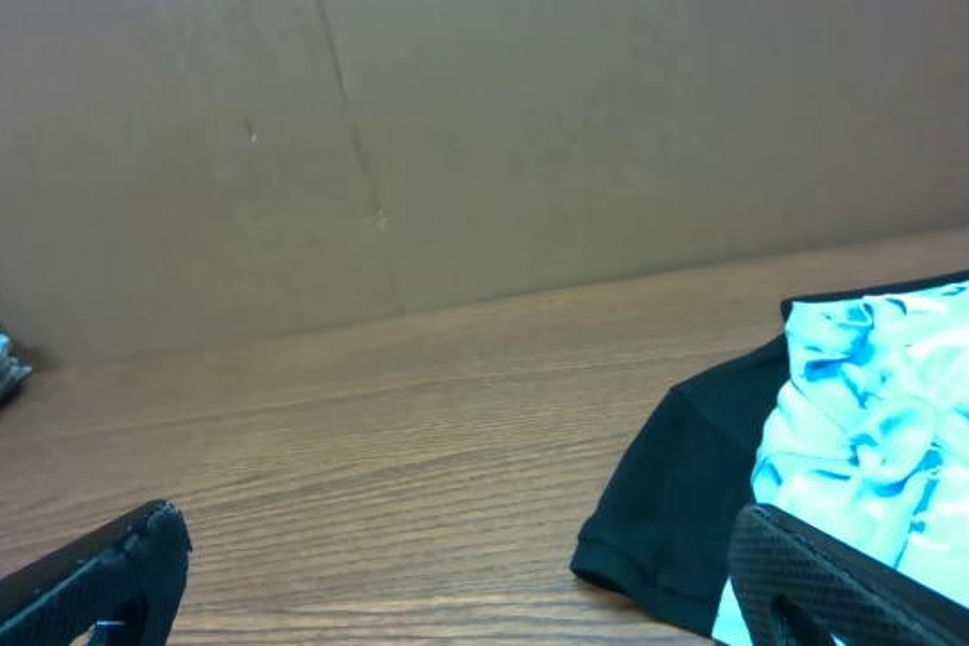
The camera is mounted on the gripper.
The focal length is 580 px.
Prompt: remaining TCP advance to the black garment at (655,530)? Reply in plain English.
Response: Projected onto the approach axis, the distance from the fingertips to the black garment at (655,530) comes to 6.5 inches.

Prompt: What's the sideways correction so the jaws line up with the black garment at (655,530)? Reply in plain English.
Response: To line the gripper up with the black garment at (655,530), it needs to move 4.1 inches to the right.

